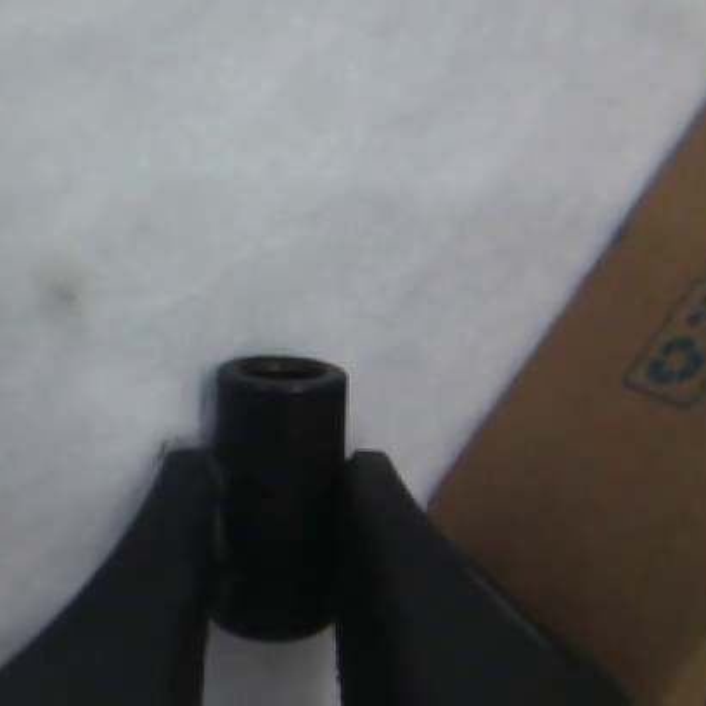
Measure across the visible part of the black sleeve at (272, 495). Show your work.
Real span ≈ 3.6 cm
Edges: (264, 639), (281, 355)
Apparent span = sqrt((281 - 264)^2 + (639 - 355)^2) = 285 px
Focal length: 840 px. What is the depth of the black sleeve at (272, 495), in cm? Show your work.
Depth = focal length * real span / apparent span = 840 * 3.6 / 285 = 10.6 cm
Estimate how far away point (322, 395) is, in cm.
10.6
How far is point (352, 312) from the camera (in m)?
0.12
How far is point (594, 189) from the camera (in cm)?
13.4
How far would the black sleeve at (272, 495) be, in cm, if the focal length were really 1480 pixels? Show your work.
Depth = focal length * real span / apparent span = 1480 * 3.6 / 285 = 18.7 cm
